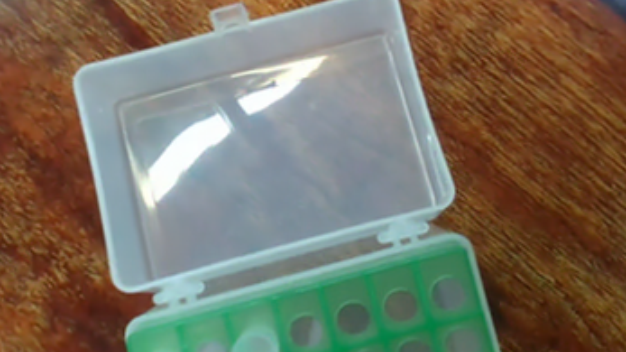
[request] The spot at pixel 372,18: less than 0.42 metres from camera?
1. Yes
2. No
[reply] 1
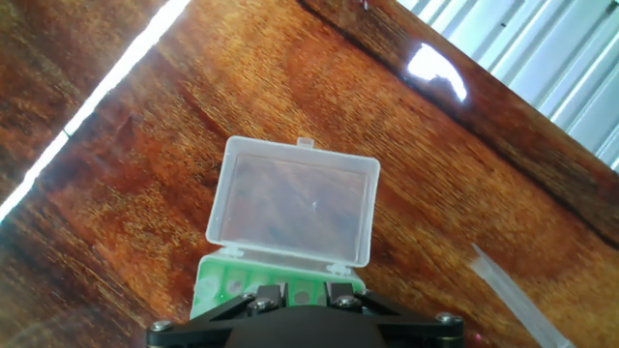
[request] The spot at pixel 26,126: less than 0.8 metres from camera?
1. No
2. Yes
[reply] 2
